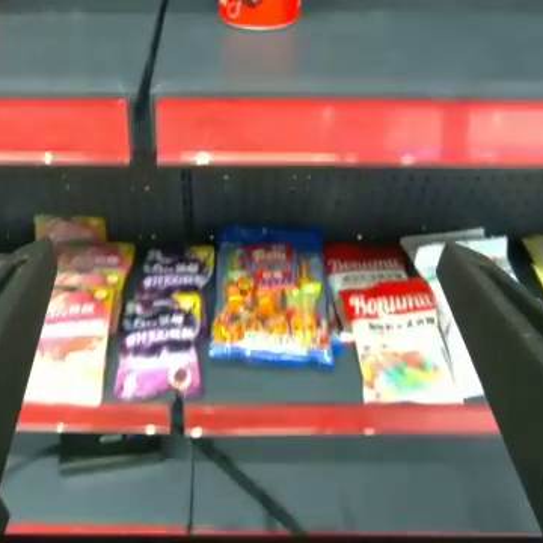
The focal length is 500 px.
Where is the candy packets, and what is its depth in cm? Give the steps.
Pixel: (258, 294)
Edge pixels: (216, 291), (329, 299)
Size in the image = sqrt((329 - 216)**2 + (299 - 291)**2) = 113 px
Physical size ~ 15.7 cm
Depth = focal length * physical size / size in the image = 500 * 15.7 / 113 = 69.5 cm
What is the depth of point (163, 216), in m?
0.776
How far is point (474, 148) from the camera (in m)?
0.313
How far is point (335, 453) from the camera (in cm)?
97.7
